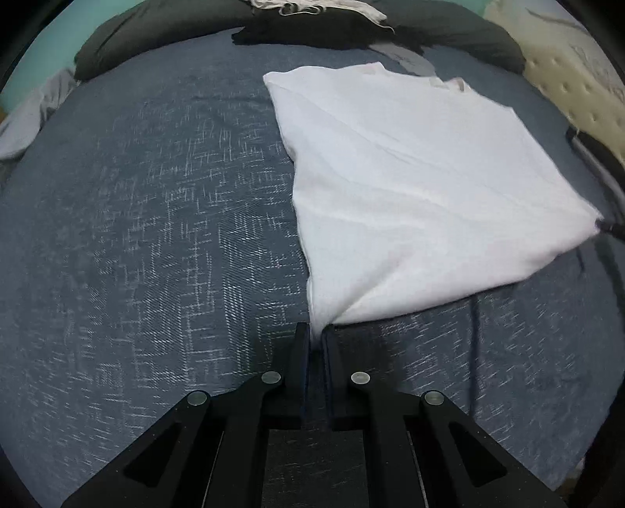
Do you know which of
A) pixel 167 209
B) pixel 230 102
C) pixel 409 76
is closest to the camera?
pixel 167 209

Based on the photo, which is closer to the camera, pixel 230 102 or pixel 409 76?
pixel 230 102

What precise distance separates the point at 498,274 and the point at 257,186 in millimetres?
175

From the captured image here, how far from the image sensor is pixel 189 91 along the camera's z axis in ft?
0.70

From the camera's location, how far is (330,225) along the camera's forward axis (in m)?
0.13

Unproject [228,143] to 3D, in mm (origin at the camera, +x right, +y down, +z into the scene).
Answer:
(-68, -99, 167)

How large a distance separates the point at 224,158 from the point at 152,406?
17.2 cm

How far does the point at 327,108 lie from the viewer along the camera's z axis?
184 mm

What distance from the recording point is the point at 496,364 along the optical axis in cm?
11.7

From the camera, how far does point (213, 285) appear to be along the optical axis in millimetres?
124

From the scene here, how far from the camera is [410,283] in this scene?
0.12 meters

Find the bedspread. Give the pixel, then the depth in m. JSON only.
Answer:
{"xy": [156, 235], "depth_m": 0.131}

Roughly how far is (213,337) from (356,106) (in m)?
0.22

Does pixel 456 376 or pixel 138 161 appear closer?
pixel 456 376

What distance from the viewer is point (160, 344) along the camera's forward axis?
107 millimetres

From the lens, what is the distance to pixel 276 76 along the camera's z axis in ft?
0.71

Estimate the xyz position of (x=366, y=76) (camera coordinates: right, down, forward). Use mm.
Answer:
(69, -244, 232)

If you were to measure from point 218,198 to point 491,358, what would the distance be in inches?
8.30
